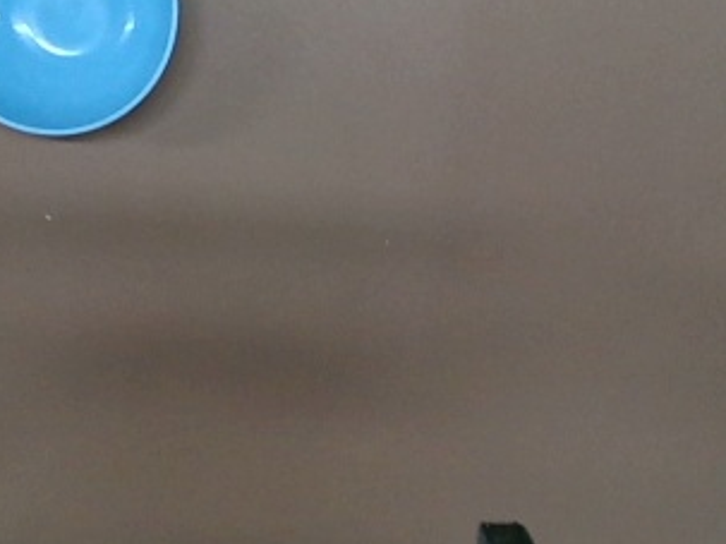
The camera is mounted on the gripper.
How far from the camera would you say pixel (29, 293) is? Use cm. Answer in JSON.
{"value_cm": 55.9}
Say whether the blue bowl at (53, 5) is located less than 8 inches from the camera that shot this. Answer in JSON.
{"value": false}
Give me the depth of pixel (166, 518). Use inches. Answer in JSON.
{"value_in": 24.0}
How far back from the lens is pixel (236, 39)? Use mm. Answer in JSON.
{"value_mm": 535}
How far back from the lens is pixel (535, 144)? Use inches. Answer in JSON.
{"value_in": 22.5}
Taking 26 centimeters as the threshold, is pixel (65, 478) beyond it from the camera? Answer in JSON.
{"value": true}
